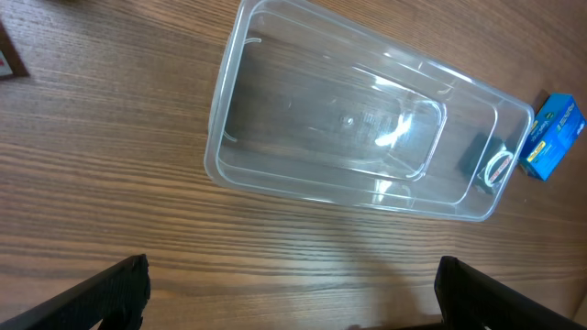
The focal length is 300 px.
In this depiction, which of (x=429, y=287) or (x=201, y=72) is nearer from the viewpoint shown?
(x=201, y=72)

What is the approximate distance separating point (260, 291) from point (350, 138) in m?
0.213

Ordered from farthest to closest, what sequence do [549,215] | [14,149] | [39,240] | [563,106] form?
[549,215]
[563,106]
[39,240]
[14,149]

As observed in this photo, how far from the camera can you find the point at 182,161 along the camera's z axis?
0.934 ft

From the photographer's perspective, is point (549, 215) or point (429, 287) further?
point (549, 215)

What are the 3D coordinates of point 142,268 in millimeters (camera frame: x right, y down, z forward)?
(-47, 32, 93)

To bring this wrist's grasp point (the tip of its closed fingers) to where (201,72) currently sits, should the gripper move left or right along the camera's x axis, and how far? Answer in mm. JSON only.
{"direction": "left", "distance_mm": 83}

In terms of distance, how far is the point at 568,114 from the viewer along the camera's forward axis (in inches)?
17.36

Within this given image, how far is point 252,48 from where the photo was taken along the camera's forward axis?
0.277 meters

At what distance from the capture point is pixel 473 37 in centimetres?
36.5

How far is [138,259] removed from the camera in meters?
0.090

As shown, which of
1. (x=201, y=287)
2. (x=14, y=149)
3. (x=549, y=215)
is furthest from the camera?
(x=549, y=215)

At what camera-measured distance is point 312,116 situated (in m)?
0.320

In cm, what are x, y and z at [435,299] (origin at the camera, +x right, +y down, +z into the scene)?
(23.7, 22.5, 49.7)

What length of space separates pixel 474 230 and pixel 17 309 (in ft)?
1.923

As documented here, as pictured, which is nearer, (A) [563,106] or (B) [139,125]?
(B) [139,125]

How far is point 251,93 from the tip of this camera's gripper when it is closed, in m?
0.224

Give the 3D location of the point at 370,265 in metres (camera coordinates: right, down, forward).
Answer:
(0.107, 0.141, 0.418)

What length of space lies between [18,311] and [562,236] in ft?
2.794

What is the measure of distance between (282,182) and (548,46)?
1.394 feet

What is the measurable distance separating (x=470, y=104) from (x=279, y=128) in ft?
0.881

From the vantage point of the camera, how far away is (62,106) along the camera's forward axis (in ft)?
0.782

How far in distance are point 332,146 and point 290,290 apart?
19.2cm

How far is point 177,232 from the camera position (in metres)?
0.304

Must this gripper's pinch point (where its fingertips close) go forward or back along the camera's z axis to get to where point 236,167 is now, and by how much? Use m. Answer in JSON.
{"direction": "forward", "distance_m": 0.211}

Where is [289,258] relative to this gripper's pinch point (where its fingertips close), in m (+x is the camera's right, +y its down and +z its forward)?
(-0.005, 0.079, 0.269)

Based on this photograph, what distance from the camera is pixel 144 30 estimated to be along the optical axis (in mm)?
243
